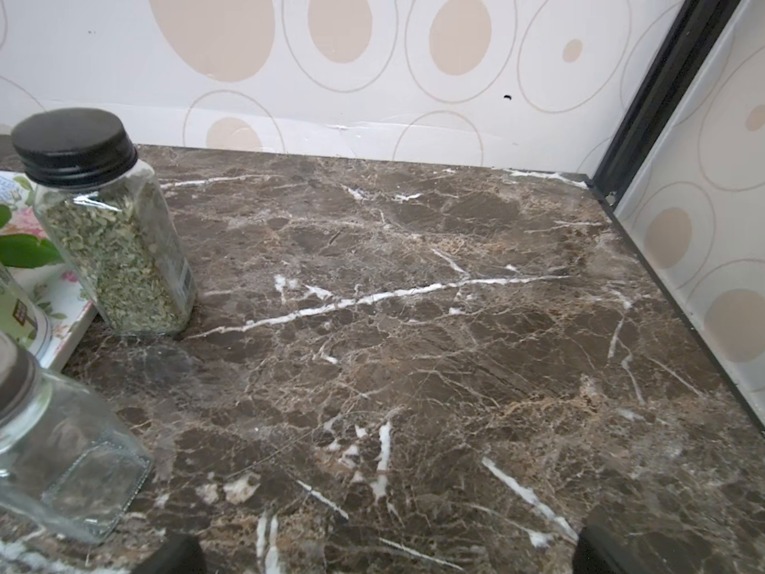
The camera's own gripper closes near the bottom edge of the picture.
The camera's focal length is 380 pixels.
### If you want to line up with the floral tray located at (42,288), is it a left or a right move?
I'd say left.

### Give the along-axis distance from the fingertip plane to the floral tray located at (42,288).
Something like 16.5 cm.

